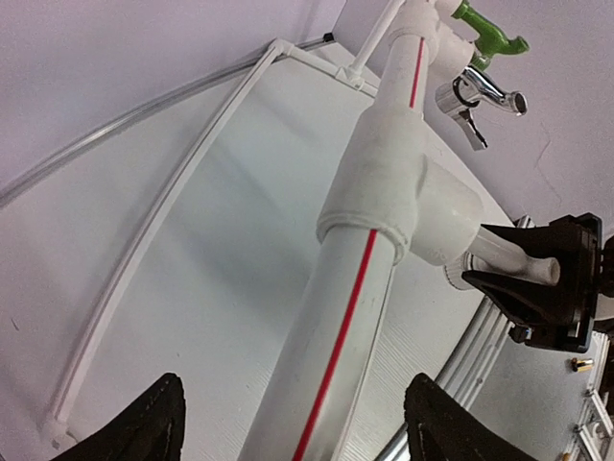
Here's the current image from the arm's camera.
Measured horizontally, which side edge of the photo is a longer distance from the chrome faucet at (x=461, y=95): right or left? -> left
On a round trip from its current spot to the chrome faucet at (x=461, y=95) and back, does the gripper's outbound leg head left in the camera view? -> no
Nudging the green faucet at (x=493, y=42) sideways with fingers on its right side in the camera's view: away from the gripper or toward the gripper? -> toward the gripper
